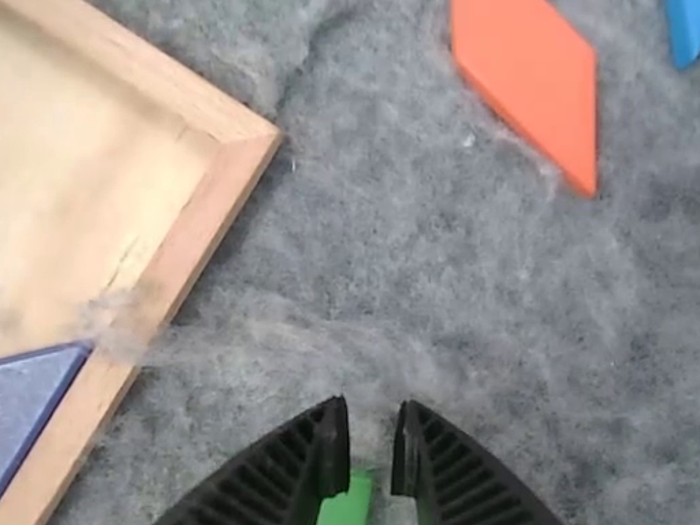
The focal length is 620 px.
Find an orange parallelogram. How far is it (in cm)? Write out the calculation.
Location: (525, 74)
Opposite edges: (499, 116), (582, 36)
Size in pixels = sqrt((582 - 499)**2 + (116 - 36)**2) = 115 px
Physical size ~ 2.8 cm
Distance from the camera = focal length * physical size / size in pixels = 620 * 2.8 / 115 = 15.1 cm
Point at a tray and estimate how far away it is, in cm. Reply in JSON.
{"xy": [204, 185], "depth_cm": 14.5}
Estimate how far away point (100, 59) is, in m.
0.15
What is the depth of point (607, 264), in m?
0.16
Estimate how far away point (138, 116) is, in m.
0.15
